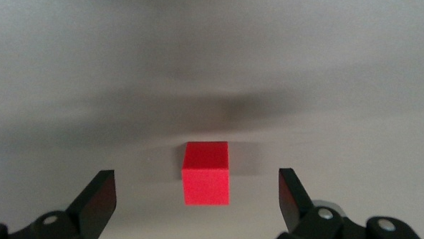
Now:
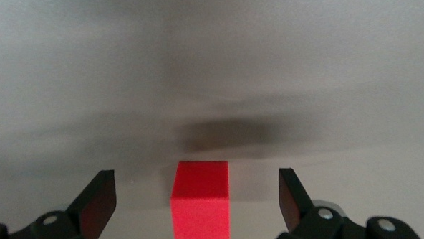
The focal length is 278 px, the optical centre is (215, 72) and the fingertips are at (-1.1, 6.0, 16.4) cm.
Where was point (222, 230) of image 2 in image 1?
[223, 195]
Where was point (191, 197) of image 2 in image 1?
[198, 167]
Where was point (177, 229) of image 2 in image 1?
[186, 194]
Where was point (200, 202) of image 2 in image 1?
[204, 171]
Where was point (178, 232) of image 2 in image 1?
[188, 196]
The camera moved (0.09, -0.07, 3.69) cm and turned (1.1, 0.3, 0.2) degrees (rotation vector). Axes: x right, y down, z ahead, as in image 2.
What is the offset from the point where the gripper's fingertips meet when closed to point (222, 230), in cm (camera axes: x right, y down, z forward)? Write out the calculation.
Match in image 1: (223, 195)
Lens distortion: small
With the camera's turn undone = (223, 195) rotated by (-1.1, -0.3, -0.2) degrees = (222, 201)
Shift in y = 201 - 230 = -29 px
Pixels from centre = 201 - 72 = 129 px
Depth = (focal length * move down - pixels from centre * move ahead) / shift = (278 * (-0.07) - 129 * 3.69) / (-29) = (-19.46 - 476.01) / (-29) = -495.47 / (-29) = 17.1 cm
Right of the camera = (x - centre x) * depth / focal length = (222 - 215) * 17.1 / 278 = 0.4 cm
Down from the camera = (y - centre y) * depth / focal length = (230 - 72) * 17.1 / 278 = 9.7 cm
Offset = (right, down, depth) - fingertips = (0.4, 9.7, 17.1) - (-1.1, 6.0, 16.4) = (1.5, 3.7, 0.7) cm
Would closing now pinch that exact spot? no
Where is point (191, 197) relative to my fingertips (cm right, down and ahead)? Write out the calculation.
Match in image 1: (198, 167)
Lens distortion: small
With the camera's turn undone = (198, 167) rotated by (-1.1, -0.3, -0.2) degrees = (197, 173)
Shift in y = 173 - 197 = -24 px
Pixels from centre = 173 - 72 = 101 px
Depth = (focal length * move down - pixels from centre * move ahead) / shift = (278 * (-0.07) - 101 * 3.69) / (-24) = (-19.46 - 372.69) / (-24) = -392.15 / (-24) = 16.3 cm
Right of the camera = (x - centre x) * depth / focal length = (191 - 215) * 16.3 / 278 = -1.4 cm
Down from the camera = (y - centre y) * depth / focal length = (197 - 72) * 16.3 / 278 = 7.3 cm
Offset = (right, down, depth) - fingertips = (-1.4, 7.3, 16.3) - (-1.1, 6.0, 16.4) = (-0.3, 1.3, -0.1) cm
Would closing now pinch that exact spot? maybe
